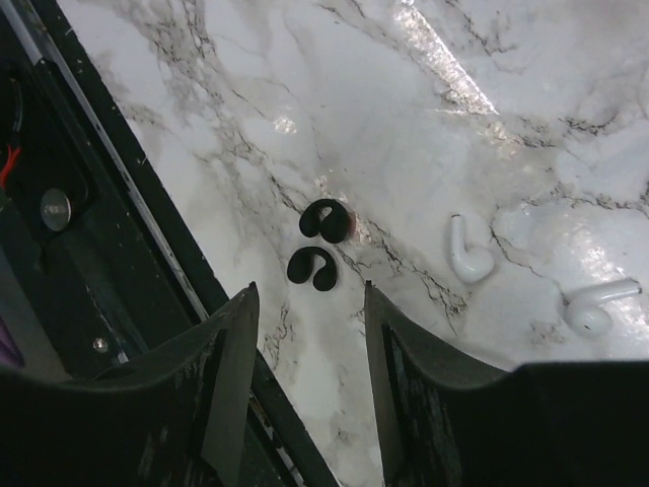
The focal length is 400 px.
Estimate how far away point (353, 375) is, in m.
0.220
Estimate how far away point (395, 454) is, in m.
0.086
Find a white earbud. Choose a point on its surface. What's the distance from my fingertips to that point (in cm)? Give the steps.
Where the fingertips would meet: at (310, 298), depth ≈ 14.9 cm
White earbud: at (472, 266), depth ≈ 18.2 cm
Forward = object depth - fingertip depth = 18.2 - 14.9 = 3.3 cm
Right of the fingertips ≈ 7.3 cm
Down from the fingertips ≈ -1.0 cm
Total distance = √(forward² + right² + down²) = √(3.3² + 7.3² + (-1.0)²) = 8.1 cm
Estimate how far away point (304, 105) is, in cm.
21.6
